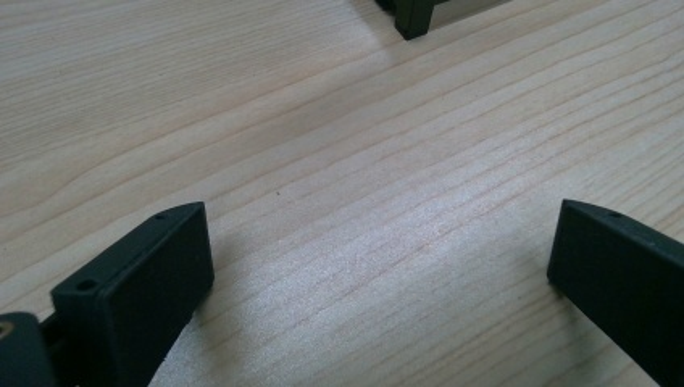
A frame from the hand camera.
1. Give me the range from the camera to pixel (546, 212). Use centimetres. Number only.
12.8
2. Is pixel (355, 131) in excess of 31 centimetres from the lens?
Nope
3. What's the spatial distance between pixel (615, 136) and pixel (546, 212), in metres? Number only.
0.050
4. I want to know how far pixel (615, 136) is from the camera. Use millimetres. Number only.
142
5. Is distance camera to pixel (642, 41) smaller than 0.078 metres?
Nope
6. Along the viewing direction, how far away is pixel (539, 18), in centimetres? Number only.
17.4
